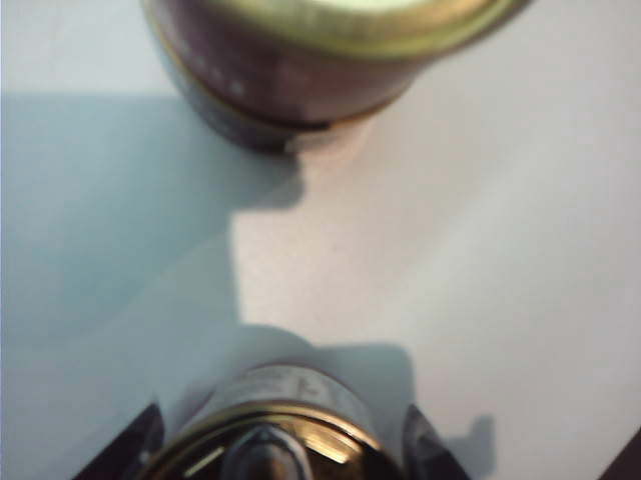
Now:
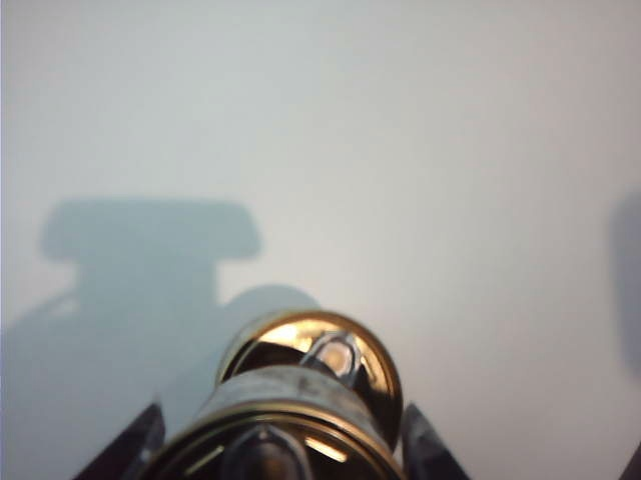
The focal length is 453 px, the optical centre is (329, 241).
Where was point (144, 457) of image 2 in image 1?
on the gripper
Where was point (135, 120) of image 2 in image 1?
out of view
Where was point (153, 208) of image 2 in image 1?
out of view
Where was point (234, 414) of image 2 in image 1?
on the gripper
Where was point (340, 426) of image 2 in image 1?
moved
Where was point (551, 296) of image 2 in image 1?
out of view
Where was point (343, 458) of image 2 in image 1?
moved
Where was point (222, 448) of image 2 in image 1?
on the gripper
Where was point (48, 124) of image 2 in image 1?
out of view
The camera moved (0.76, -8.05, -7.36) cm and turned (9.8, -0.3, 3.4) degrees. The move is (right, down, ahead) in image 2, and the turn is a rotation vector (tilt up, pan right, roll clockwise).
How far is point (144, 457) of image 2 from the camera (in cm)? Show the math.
Same point in image 1: it moves with the camera, so can't triangulate
Depth ≈ 8.3 cm
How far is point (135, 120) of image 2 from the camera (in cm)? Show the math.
Same point in image 1: out of view, so can't triangulate
Depth ≈ 19.7 cm
